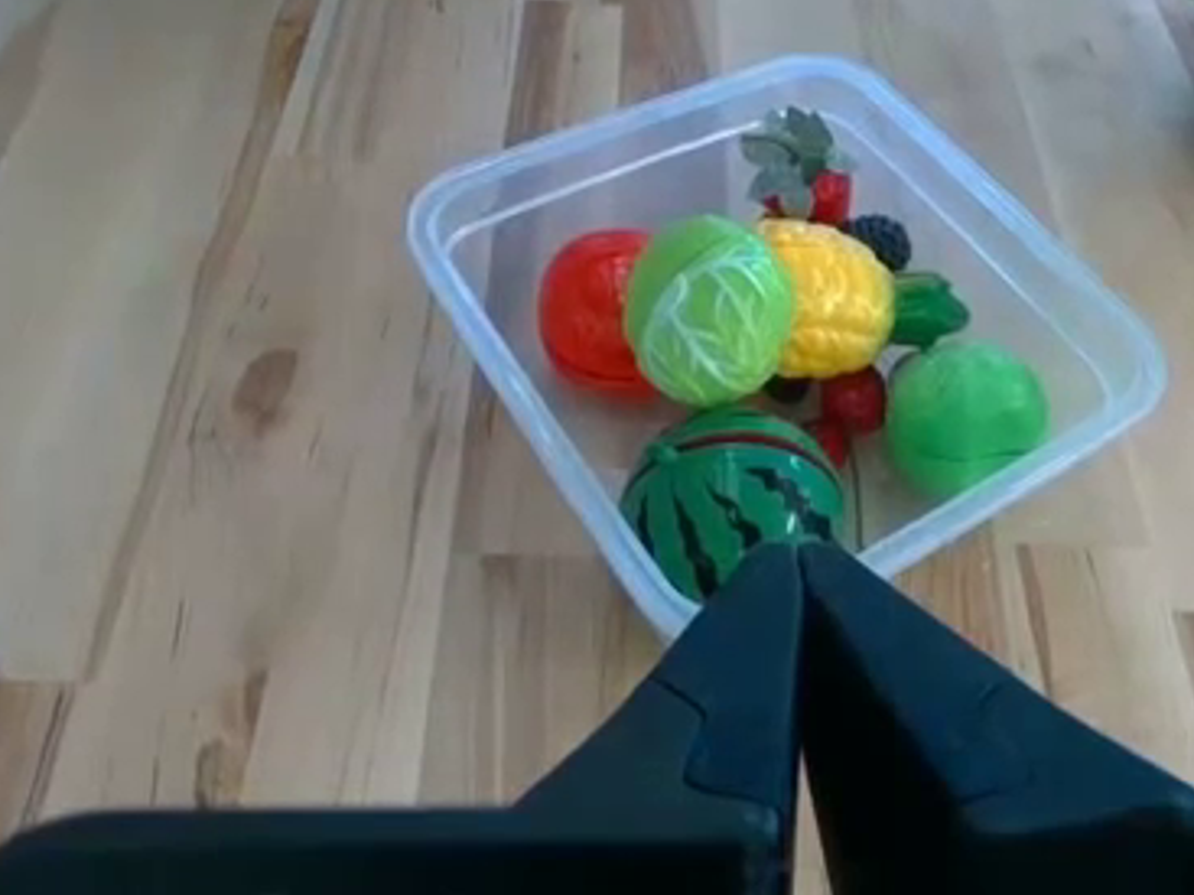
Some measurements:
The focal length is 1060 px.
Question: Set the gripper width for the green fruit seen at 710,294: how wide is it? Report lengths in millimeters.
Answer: 47 millimeters wide.

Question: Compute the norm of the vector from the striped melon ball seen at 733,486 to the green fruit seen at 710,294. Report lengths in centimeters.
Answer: About 5.2 centimeters, straight-line.

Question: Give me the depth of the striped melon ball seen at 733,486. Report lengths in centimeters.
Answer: 27.5 centimeters.

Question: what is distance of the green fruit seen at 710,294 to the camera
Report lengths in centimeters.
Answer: Depth: 28.4 centimeters.

